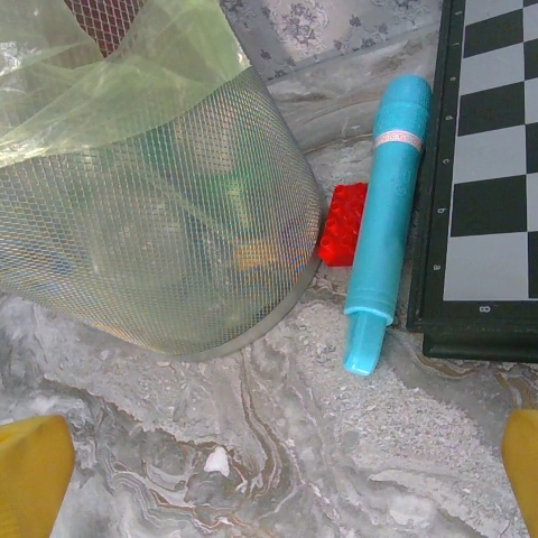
What is the 3D position of the teal tube relative to the camera, given as x, y, z in inches with axes x right, y up, z backward?

(2.7, 1.5, -11.6)

